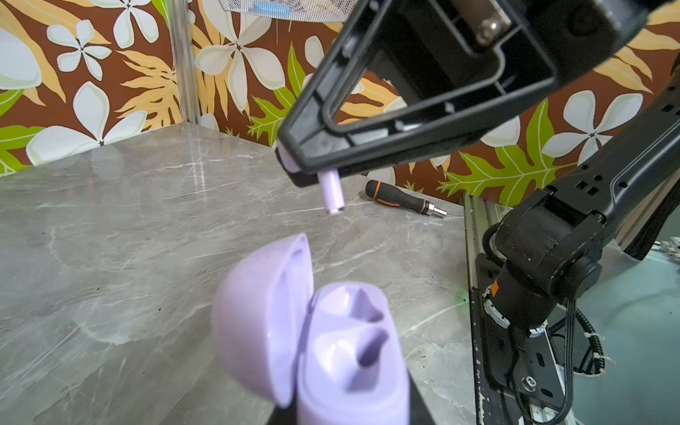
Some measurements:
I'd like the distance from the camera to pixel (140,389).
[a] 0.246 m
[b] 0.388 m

a

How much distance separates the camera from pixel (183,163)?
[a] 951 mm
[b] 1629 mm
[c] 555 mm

c

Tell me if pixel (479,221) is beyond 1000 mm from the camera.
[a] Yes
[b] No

b

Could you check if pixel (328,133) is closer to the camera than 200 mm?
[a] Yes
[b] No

a

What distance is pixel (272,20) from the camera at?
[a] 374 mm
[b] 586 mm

b

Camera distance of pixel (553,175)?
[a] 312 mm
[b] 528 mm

b

